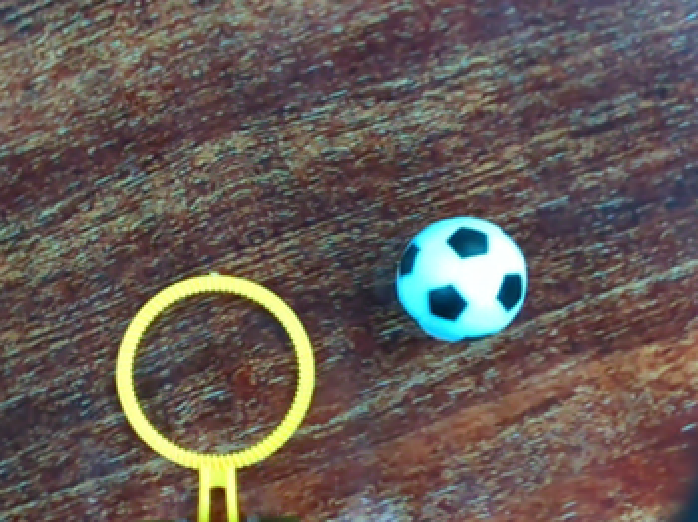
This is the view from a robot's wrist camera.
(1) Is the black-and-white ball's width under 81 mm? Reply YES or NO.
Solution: YES
